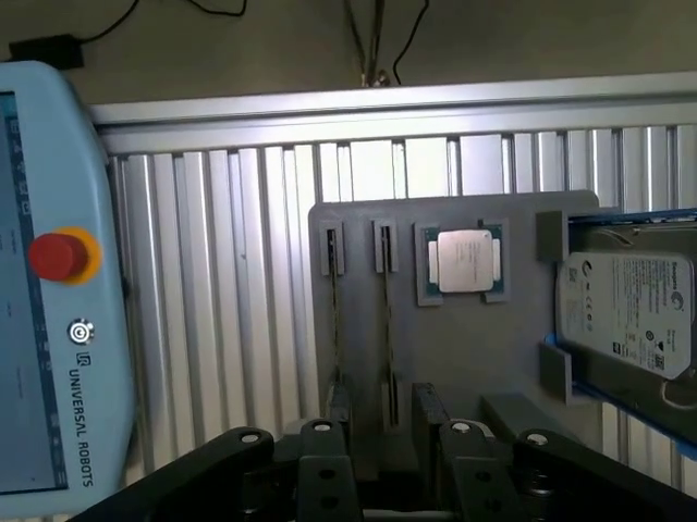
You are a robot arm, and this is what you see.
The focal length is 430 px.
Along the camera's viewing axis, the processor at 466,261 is 29.2 cm out.
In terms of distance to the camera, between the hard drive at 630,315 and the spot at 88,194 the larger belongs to the spot at 88,194.
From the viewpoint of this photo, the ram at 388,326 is 30.3 cm away.
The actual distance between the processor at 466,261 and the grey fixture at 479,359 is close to 7.4 cm.
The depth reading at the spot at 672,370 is 19.7 cm.
